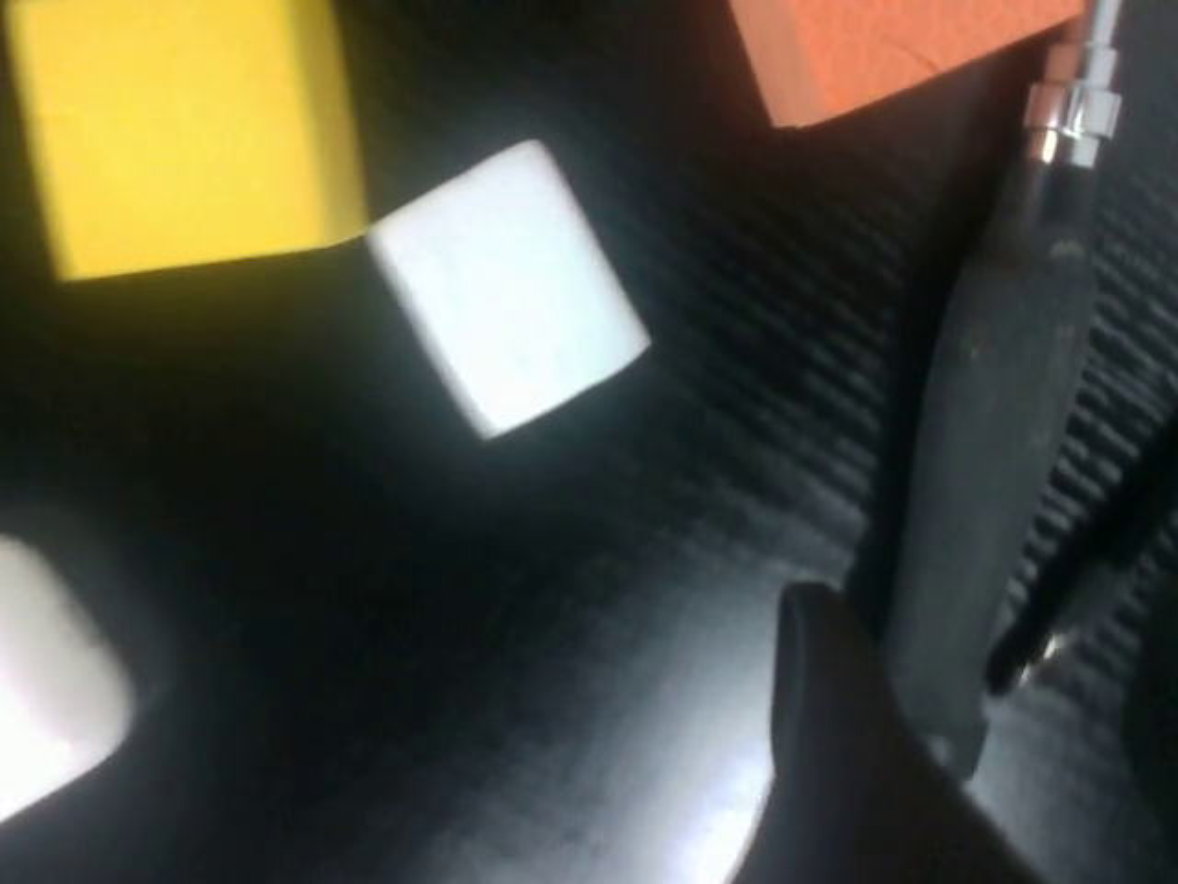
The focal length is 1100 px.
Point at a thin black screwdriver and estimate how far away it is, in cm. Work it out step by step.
Position in the image: (1013, 345)
Edge pixels: (934, 360), (1074, 398)
Span in pixels = sqrt((1074 - 934)^2 + (398 - 360)^2) = 145 px
Actual span: about 2.3 cm
Depth = focal length * actual span / span in pixels = 1100 * 2.3 / 145 = 17.4 cm
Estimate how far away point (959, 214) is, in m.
0.19
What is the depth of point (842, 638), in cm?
10.3
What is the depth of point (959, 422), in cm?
18.6
